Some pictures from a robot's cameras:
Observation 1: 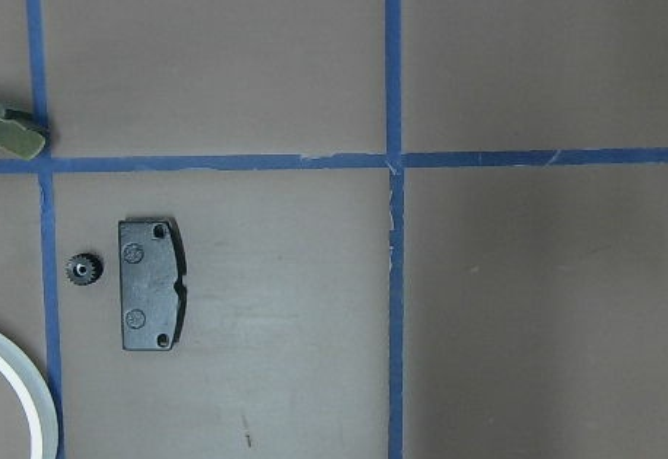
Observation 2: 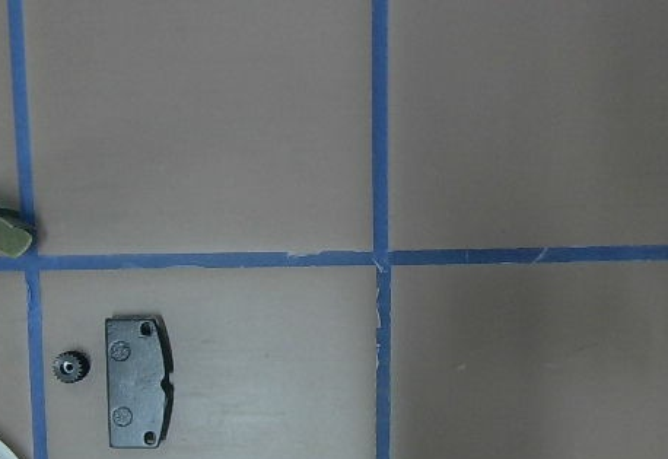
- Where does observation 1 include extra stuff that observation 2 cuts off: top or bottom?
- Bottom.
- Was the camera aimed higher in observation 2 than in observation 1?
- Yes.
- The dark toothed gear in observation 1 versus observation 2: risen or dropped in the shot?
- Risen.
